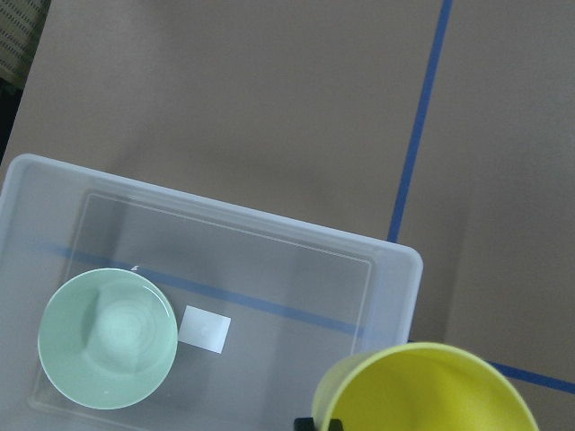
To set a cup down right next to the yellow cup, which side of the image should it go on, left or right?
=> right
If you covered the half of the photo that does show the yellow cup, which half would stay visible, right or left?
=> left
